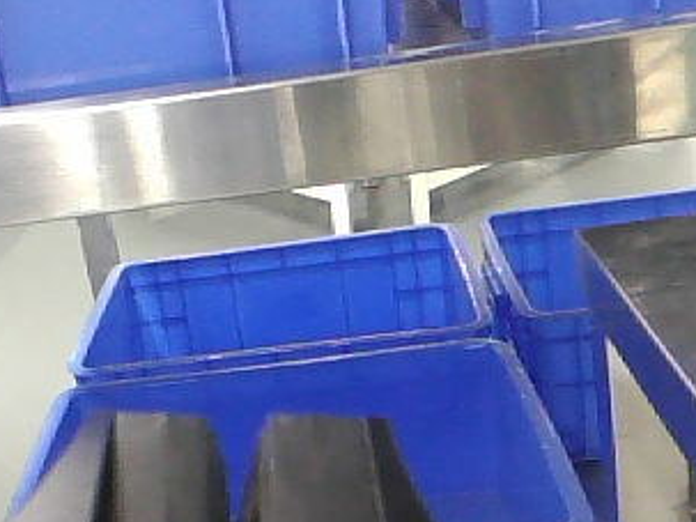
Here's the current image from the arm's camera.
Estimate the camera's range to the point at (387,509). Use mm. 100 millimeters, roughly.
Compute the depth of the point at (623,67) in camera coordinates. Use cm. The point at (623,67) sits about 59.3 centimeters away.
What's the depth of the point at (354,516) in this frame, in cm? It's about 9.8 centimeters away.
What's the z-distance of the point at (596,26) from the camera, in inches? The depth is 24.7 inches.
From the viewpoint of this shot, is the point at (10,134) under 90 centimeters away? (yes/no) yes
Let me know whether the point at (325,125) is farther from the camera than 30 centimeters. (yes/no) yes
